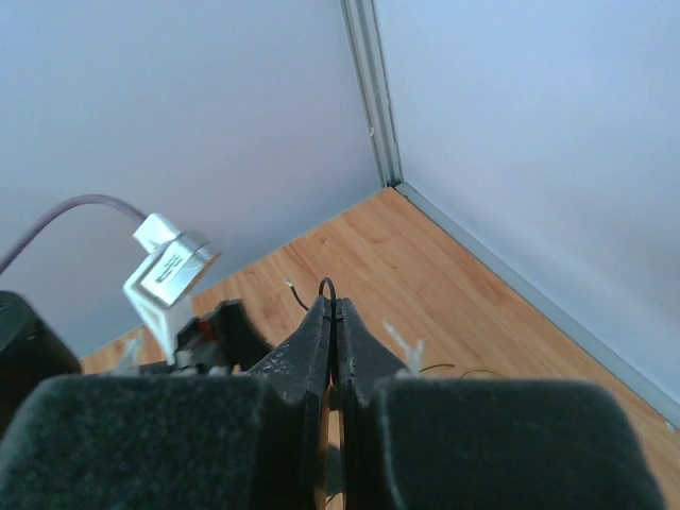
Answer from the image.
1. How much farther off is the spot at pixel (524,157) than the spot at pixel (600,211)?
56 millimeters
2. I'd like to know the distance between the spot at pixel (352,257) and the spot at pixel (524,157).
281 millimeters
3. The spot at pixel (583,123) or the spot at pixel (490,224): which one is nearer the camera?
The spot at pixel (583,123)
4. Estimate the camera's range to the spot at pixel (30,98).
455 millimeters
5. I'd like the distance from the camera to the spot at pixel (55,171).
507 millimeters
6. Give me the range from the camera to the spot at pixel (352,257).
618 millimeters
